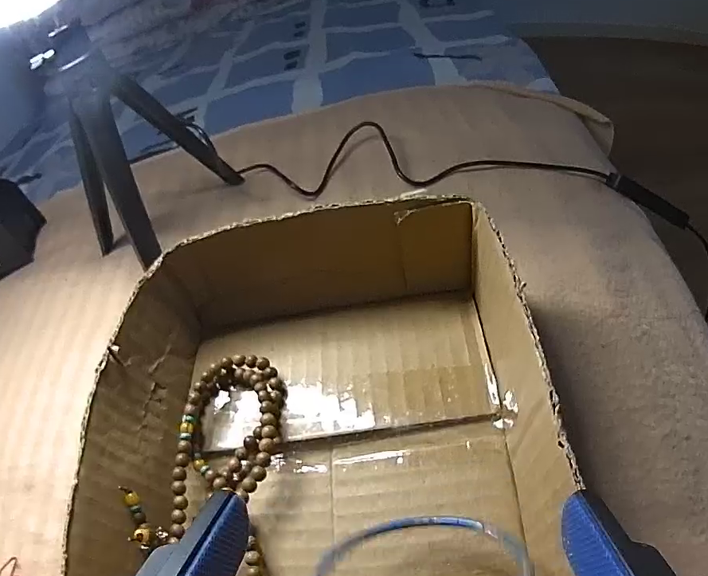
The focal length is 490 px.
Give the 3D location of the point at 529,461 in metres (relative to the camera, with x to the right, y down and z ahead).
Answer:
(0.063, 0.062, 0.161)

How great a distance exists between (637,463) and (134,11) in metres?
1.120

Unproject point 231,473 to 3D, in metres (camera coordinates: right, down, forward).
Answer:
(-0.057, 0.081, 0.204)

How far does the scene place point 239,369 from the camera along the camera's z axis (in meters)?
0.234

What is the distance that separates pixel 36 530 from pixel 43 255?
28.5cm

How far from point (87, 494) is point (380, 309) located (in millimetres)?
166

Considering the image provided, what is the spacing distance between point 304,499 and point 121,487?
80 millimetres

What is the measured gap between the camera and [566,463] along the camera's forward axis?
0.126 meters

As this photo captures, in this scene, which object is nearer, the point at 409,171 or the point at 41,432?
the point at 41,432

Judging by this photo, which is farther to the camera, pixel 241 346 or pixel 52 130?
pixel 52 130

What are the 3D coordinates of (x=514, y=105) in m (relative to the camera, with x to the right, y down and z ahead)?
(0.137, -0.166, 0.398)

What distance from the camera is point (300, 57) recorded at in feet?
2.051

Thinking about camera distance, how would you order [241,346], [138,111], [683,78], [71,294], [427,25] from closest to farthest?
[241,346], [138,111], [71,294], [427,25], [683,78]

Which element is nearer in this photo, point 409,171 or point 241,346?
point 241,346

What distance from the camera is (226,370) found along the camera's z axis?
9.20 inches

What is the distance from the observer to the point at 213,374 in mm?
230

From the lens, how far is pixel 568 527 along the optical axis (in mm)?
95

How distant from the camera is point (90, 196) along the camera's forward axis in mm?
339

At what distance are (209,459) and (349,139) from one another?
27.3 centimetres

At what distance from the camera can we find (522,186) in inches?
12.42

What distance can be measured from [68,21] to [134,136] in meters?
0.360

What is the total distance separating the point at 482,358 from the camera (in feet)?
0.716

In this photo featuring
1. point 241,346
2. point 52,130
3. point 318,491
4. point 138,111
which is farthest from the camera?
point 52,130
